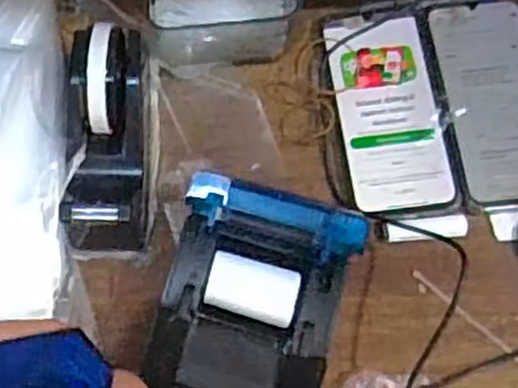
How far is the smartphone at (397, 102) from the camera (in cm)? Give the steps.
Edges: (360, 16), (398, 211)
Real size parallel to the image plane: about 15.5 cm
Size in the image = sqrt((398 - 360)^2 + (211 - 16)^2) = 199 px
Focal length: about 760 px
Depth = focal length * real size / size in the image = 760 * 15.5 / 199 = 59.2 cm
